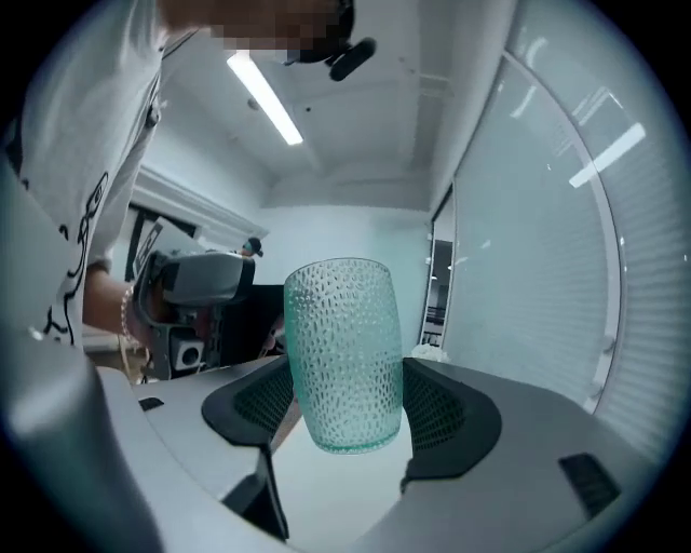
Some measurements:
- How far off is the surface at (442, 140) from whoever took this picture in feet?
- 4.8 feet
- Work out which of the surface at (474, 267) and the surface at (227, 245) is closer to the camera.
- the surface at (474, 267)
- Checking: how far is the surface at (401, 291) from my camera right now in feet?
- 7.2 feet
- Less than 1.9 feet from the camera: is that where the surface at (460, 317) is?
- no
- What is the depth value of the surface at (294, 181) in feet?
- 9.6 feet
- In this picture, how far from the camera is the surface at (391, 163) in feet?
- 8.2 feet
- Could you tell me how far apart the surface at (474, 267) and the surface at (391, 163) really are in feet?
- 8.4 feet
